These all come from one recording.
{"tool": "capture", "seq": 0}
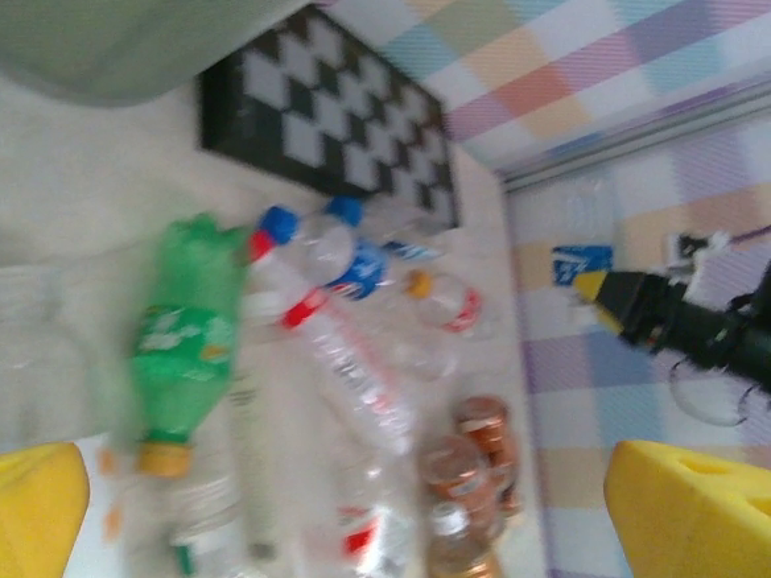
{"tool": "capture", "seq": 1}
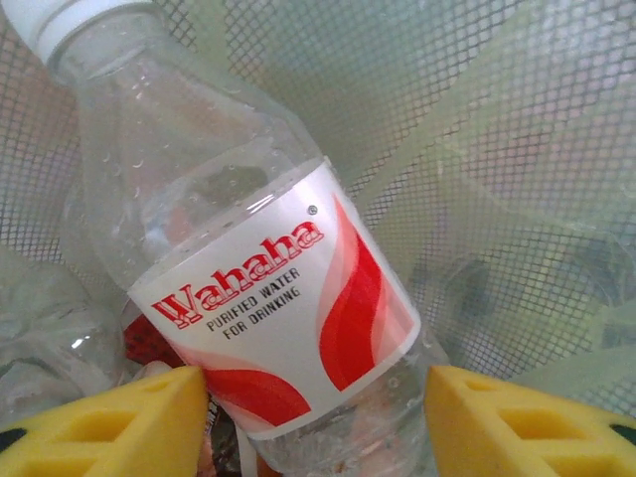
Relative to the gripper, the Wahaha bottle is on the left.
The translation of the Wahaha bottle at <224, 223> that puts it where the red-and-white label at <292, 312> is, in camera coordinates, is 14 millimeters to the right, 19 millimeters down and 3 millimeters forward.
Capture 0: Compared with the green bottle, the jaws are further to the right in the image.
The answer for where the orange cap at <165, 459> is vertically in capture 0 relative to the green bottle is down.
